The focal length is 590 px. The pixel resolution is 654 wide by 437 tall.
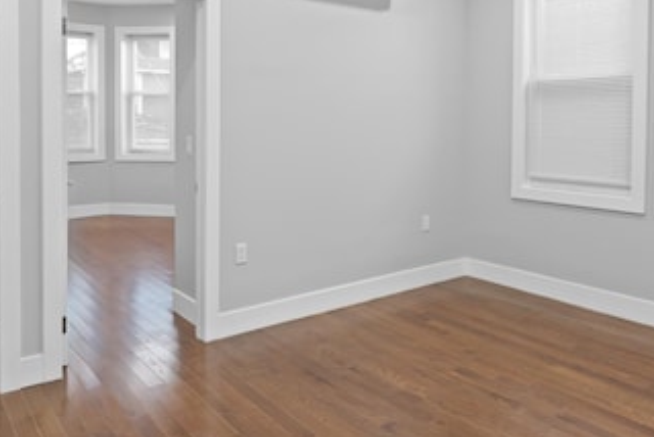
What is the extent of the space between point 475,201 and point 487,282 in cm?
68

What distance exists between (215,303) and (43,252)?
1.05 m

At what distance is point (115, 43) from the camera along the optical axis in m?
7.88

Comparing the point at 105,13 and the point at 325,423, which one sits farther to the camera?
the point at 105,13

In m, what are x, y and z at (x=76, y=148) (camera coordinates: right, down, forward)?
(-3.33, -0.98, 7.96)

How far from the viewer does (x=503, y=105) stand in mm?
4667

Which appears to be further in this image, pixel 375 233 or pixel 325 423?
pixel 375 233

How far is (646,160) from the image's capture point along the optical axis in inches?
149

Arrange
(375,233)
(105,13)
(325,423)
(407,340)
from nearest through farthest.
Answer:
(325,423) → (407,340) → (375,233) → (105,13)

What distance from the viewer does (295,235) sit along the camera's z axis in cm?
409

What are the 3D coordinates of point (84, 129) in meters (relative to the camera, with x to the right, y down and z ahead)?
(-3.26, -1.23, 8.01)

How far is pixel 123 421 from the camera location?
9.28ft

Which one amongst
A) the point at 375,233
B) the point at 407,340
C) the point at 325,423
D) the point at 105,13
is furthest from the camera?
the point at 105,13

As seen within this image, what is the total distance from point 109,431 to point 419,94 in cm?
317

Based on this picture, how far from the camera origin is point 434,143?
4810 millimetres

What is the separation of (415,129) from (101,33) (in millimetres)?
5193

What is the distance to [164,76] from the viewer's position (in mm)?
8052

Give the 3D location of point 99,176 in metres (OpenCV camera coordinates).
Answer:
(-3.08, -0.61, 8.14)

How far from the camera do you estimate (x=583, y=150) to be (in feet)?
13.9

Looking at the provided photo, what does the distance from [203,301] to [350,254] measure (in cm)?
116

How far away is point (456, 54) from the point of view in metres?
4.84

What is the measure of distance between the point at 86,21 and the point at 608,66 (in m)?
6.54

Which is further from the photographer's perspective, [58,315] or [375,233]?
[375,233]
